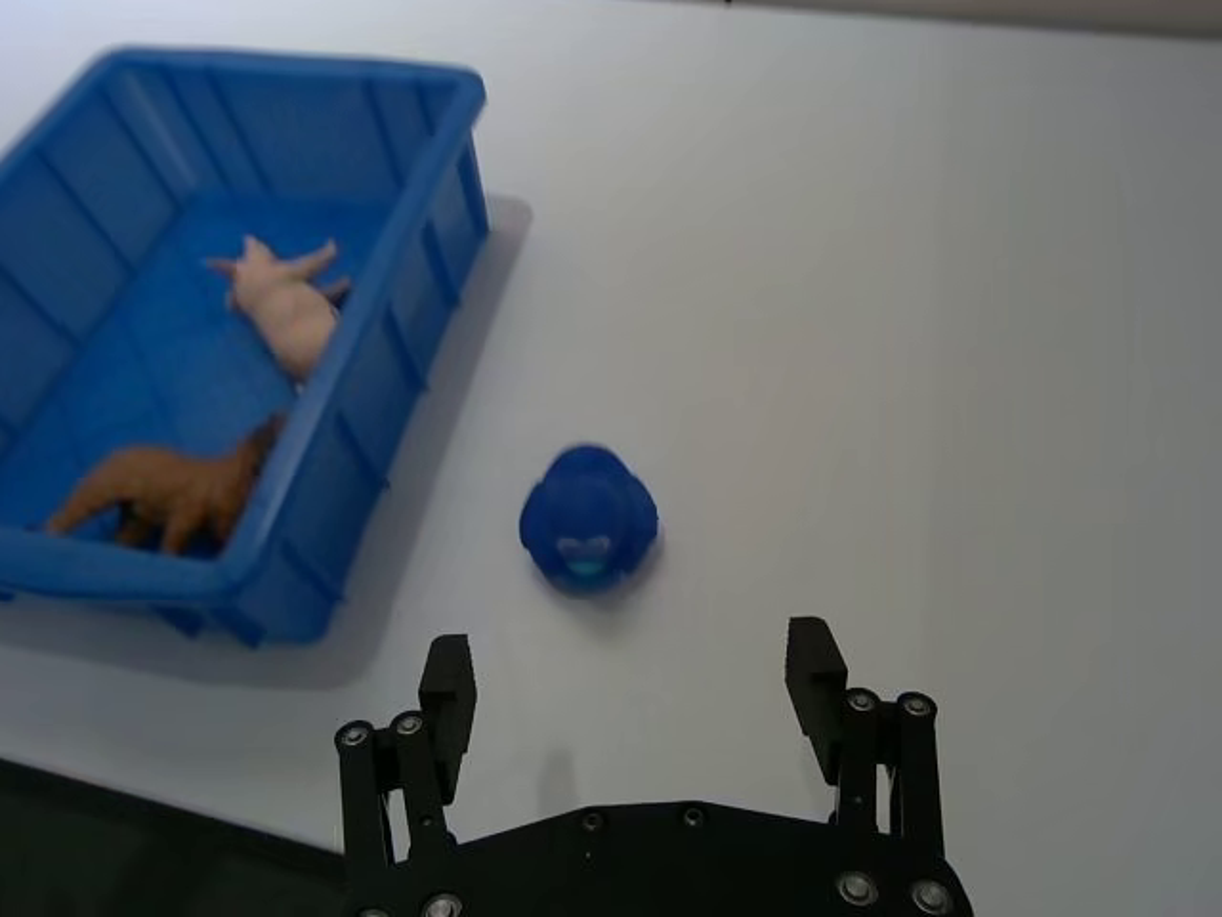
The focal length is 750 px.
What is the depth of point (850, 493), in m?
0.278
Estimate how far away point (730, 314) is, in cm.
32.8
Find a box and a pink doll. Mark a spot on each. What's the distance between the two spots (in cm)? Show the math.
Box: pixel (289, 73), depth ≈ 32.0 cm
Pink doll: pixel (289, 308), depth ≈ 29.6 cm
Difference across the image ≈ 10.6 cm
Depth difference = 32.0 - 29.6 = 2.4 cm
Distance = sqrt(difference across the image^2 + depth difference^2) = sqrt(10.6^2 + 2.4^2) = 10.9 cm
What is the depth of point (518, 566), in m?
0.268
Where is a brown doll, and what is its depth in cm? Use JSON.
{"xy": [174, 488], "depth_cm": 25.1}
